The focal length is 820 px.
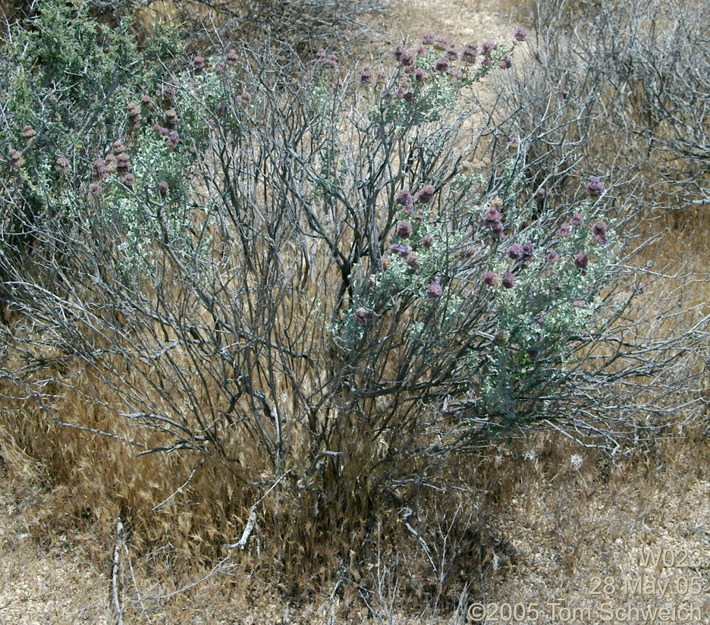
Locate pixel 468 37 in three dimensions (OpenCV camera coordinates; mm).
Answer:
(1051, -2549, 7602)

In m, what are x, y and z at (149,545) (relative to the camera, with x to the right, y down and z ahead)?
(-0.87, 0.99, 3.47)

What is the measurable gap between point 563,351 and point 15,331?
282cm

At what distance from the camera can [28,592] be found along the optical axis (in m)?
3.38

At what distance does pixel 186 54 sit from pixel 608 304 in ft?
14.4

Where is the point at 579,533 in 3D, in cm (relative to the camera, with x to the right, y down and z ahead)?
(96, 95, 352)

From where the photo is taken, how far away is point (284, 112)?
4633mm

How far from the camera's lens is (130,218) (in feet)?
11.6

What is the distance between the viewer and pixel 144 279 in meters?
3.91

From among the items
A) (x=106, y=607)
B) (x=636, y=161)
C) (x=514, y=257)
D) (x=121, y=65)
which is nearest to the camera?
(x=514, y=257)

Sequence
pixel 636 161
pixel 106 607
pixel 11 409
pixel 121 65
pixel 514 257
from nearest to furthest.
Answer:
1. pixel 514 257
2. pixel 106 607
3. pixel 11 409
4. pixel 121 65
5. pixel 636 161

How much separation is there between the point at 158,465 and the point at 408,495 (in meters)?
1.08

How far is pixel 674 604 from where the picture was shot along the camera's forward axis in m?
3.26

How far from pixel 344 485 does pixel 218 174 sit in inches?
96.2

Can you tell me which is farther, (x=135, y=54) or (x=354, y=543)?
(x=135, y=54)

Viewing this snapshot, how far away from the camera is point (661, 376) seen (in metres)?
3.93

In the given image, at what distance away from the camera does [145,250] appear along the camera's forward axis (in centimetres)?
362

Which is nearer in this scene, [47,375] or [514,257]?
[514,257]

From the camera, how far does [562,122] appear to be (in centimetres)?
568

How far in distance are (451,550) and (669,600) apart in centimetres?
88

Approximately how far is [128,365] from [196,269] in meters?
0.92

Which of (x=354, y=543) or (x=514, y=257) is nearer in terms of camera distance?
(x=514, y=257)

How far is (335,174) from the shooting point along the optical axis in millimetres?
3559
